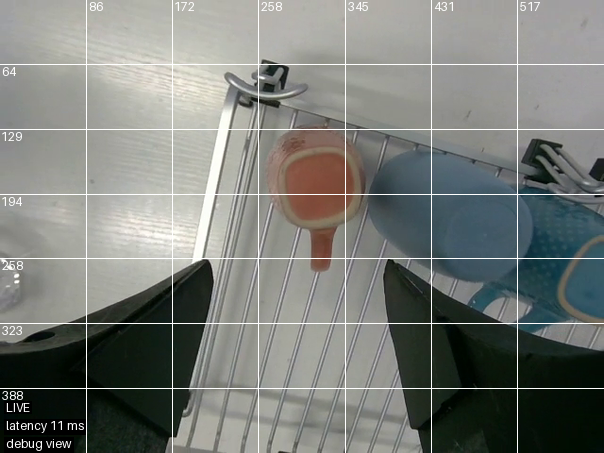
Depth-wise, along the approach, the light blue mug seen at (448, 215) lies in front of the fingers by 43 millimetres.
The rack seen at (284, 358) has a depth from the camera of 369 millimetres.
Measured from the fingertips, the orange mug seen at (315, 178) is 61 millimetres away.
